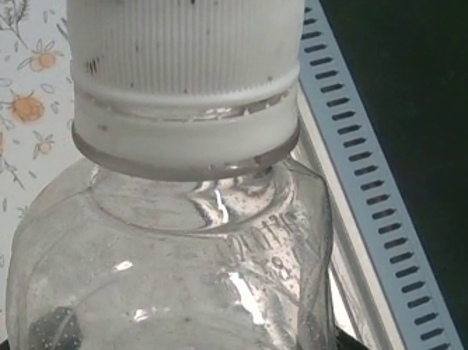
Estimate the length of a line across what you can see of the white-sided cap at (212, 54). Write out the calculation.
Real size ≈ 2.8 cm
Edges: (73, 54), (297, 54)
Size in pixels = 297 - 73 = 224 px
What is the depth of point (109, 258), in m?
0.080
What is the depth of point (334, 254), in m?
0.377
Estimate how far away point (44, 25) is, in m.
0.379
